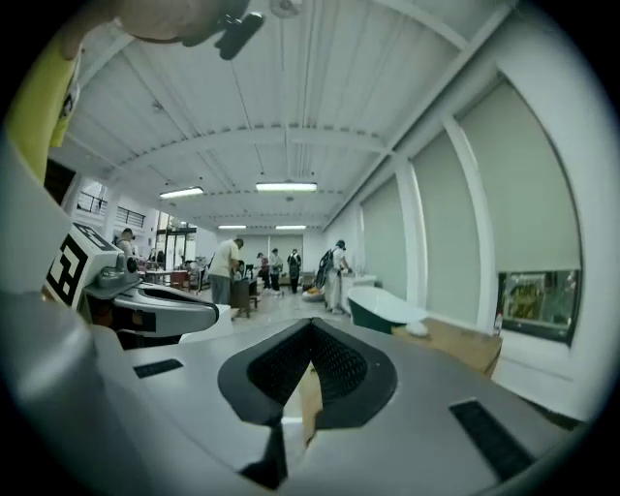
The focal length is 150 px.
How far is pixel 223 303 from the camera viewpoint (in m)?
2.280

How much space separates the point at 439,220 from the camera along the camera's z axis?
138.9 cm

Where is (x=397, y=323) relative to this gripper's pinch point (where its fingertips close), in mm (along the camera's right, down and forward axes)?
(768, 613, 989)

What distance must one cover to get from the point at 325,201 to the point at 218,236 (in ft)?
12.256

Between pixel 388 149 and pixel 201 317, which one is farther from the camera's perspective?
pixel 388 149

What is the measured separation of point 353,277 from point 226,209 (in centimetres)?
427.7

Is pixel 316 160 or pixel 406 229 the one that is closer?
pixel 406 229

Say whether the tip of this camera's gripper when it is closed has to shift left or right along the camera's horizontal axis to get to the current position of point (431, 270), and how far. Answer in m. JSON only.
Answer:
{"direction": "right", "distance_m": 1.496}

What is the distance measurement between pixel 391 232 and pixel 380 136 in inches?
61.62

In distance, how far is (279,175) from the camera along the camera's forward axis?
112.74 inches

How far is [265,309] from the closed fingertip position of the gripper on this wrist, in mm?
3512

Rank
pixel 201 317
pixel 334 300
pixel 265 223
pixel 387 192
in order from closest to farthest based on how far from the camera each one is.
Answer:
pixel 201 317 < pixel 387 192 < pixel 334 300 < pixel 265 223

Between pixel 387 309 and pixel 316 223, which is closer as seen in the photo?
pixel 387 309

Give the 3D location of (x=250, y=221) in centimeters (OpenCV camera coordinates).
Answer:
(-201.4, -86.8, 460.3)

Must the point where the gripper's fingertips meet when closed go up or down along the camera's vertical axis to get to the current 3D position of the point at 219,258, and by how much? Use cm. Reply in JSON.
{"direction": "down", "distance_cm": 13.2}

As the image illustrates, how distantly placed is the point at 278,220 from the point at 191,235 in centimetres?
325.5

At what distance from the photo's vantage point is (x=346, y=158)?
7.744 feet

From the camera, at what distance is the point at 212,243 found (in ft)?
14.749

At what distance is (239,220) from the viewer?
14.934ft

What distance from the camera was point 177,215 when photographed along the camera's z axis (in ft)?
11.893

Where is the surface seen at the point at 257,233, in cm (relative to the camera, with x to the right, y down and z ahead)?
(-179.1, -45.1, 467.4)

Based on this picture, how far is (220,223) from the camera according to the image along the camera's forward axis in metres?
4.415

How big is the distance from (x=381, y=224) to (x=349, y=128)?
1.747m

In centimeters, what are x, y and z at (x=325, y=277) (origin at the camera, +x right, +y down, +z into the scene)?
(31.4, 63.9, 306.0)

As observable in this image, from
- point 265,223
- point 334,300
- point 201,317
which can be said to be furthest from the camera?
point 265,223

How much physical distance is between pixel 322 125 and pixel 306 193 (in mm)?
1957

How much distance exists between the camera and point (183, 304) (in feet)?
0.357
